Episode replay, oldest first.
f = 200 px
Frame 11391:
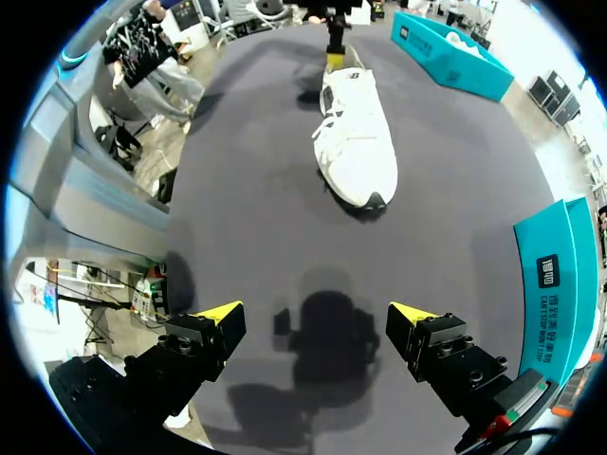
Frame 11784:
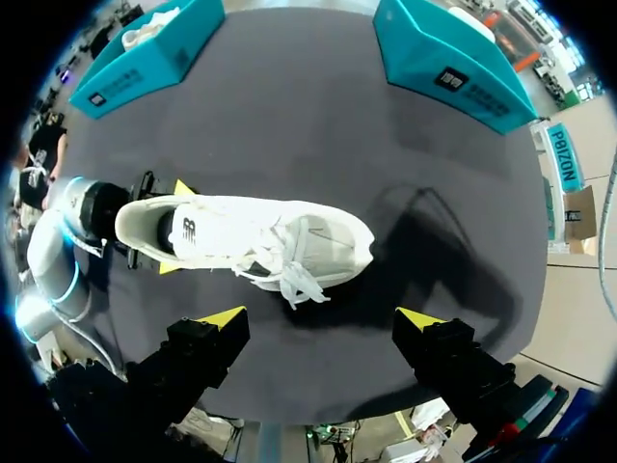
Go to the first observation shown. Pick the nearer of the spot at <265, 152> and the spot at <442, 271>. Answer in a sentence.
Of the spot at <265, 152> and the spot at <442, 271>, the shallower in depth is the spot at <442, 271>.

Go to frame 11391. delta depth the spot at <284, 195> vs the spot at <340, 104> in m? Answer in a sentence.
From the viewpoint, the spot at <284, 195> is farther than the spot at <340, 104> by approximately 0.061 metres.

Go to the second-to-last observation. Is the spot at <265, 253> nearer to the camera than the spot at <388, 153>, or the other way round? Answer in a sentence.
Of the spot at <388, 153> and the spot at <265, 253>, the camera is closer to the spot at <388, 153>.

